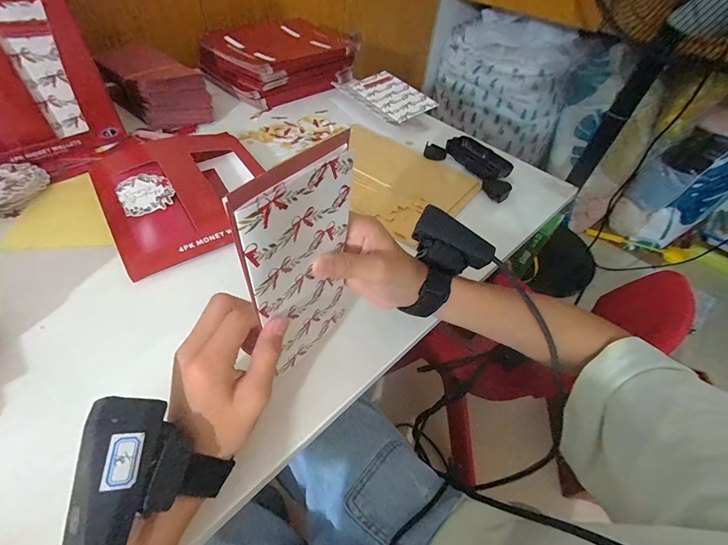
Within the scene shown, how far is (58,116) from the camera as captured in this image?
43.4 centimetres

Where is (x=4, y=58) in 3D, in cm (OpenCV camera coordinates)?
(-39.9, -23.8, 36.9)

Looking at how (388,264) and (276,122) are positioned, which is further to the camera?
(276,122)

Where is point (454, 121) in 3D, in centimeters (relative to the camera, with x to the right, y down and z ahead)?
(36.1, -60.3, 132.9)

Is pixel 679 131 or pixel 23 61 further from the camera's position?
pixel 679 131

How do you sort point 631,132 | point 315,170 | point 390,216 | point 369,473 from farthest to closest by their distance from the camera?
point 631,132, point 390,216, point 369,473, point 315,170

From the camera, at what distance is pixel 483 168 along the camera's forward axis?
52.8 centimetres

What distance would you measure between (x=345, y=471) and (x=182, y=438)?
215 mm

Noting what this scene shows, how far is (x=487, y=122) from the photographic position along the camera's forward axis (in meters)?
1.29

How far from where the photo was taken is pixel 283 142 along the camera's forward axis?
54.8cm

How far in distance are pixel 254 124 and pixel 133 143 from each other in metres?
0.18

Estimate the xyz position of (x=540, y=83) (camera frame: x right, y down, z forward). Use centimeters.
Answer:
(59.7, -63.8, 112.2)

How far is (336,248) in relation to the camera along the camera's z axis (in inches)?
10.03

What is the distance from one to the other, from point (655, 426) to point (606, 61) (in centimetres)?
110.9

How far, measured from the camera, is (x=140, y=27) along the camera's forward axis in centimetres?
62.5

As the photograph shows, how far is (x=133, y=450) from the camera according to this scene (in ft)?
0.55

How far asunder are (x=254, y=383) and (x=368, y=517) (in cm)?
22.5

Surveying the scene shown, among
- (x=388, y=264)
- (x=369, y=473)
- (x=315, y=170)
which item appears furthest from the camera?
(x=369, y=473)

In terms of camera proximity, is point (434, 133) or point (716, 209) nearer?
point (434, 133)

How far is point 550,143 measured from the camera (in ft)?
4.11

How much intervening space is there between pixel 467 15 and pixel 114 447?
1567 mm

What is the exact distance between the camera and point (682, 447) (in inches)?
7.95

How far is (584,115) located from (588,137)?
0.13 metres
